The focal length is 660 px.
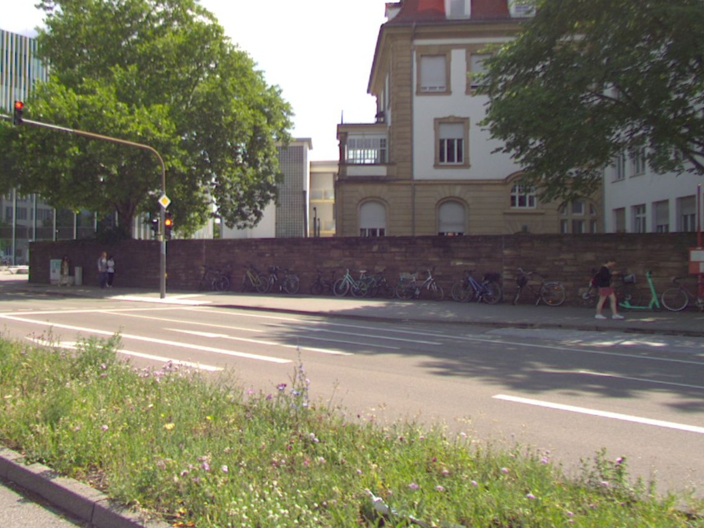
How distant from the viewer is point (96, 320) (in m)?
15.7

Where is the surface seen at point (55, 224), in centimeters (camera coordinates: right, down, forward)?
(-3421, -436, 7267)

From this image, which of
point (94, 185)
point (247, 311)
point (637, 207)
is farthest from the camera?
point (637, 207)

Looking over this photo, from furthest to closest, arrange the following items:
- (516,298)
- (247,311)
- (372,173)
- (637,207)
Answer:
(372,173), (637,207), (516,298), (247,311)

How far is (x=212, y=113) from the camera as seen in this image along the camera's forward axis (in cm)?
3084

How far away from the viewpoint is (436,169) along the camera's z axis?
40771mm

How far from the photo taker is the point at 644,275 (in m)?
21.6

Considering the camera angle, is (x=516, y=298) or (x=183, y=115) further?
(x=183, y=115)

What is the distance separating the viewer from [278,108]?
33094 mm

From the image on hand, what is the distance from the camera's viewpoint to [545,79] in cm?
2101

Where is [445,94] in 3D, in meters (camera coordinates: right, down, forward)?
(5.48, -9.87, 40.69)

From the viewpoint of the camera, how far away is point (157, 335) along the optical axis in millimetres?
12680

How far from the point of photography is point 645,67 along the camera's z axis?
60.6ft

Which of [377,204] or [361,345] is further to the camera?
[377,204]

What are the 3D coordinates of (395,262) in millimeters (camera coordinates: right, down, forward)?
(1513, -84, 25056)

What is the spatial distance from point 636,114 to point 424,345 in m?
13.7

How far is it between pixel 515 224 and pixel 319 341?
2995 cm

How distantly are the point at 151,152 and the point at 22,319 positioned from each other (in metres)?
11.6

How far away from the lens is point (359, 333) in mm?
15204

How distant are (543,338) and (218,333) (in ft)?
24.1

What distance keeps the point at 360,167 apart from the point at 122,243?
15.5 metres

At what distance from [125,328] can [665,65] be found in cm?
1568

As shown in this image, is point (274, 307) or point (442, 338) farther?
point (274, 307)
